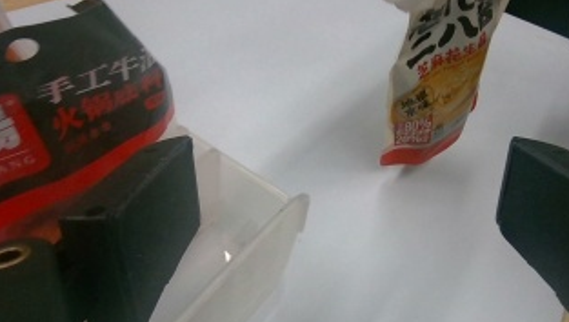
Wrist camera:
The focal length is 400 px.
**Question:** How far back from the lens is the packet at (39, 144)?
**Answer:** 137 mm.

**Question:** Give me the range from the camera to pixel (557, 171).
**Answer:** 76 mm.

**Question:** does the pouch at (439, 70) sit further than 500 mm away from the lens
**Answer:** No.

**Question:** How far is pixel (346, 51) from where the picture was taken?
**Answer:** 404 mm.

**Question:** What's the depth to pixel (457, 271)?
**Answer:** 235 mm.

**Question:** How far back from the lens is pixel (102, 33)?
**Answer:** 133 mm.

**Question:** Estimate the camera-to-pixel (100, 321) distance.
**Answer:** 74 mm.

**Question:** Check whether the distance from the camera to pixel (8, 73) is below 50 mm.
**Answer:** No.

